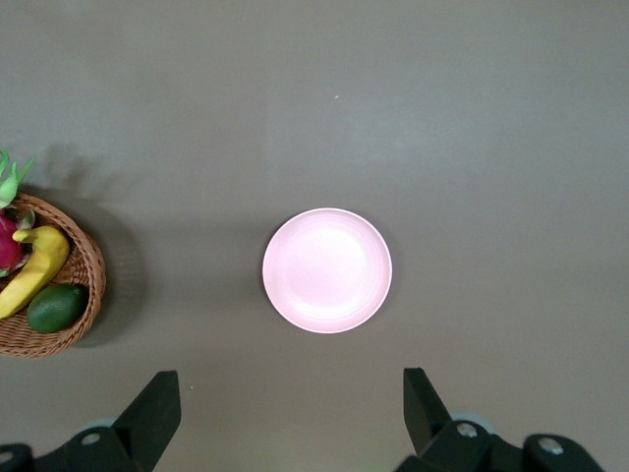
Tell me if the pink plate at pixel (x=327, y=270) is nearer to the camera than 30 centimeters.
No

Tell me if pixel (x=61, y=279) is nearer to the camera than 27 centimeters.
No

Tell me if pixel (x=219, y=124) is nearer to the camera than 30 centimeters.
No

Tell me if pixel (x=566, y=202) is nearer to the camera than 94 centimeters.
Yes

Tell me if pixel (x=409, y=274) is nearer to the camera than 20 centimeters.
No

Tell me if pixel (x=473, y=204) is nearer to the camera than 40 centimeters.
No

